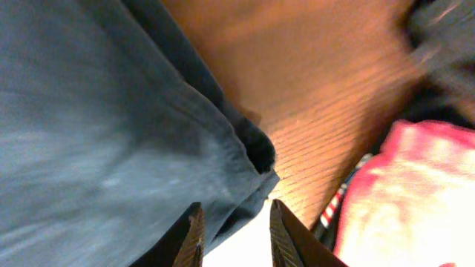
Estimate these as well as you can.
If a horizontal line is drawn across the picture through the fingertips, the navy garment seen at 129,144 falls above it.
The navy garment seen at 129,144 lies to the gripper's left.
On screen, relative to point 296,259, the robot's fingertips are higher.
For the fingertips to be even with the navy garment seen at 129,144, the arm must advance 3.6 cm.
